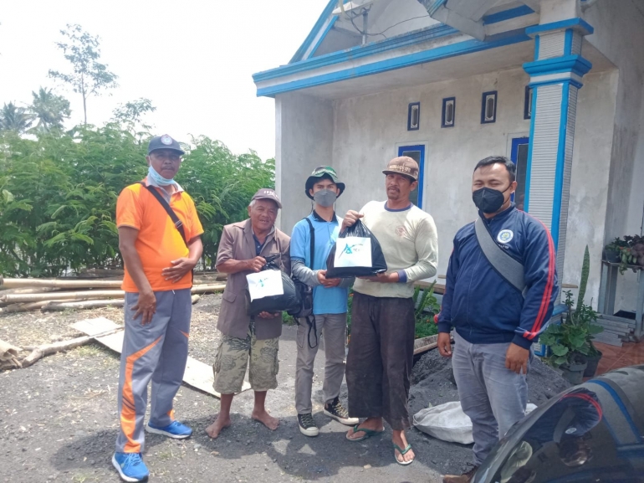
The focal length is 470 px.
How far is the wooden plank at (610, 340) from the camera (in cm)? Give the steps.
Edges: (594, 337), (622, 342)
Real span ≈ 34.9 cm
Span in the image = √((622 - 594)² + (342 - 337)²) = 28 px
Depth = focal length · real span / span in the image = 470 · 34.9 / 28 = 585.8 cm
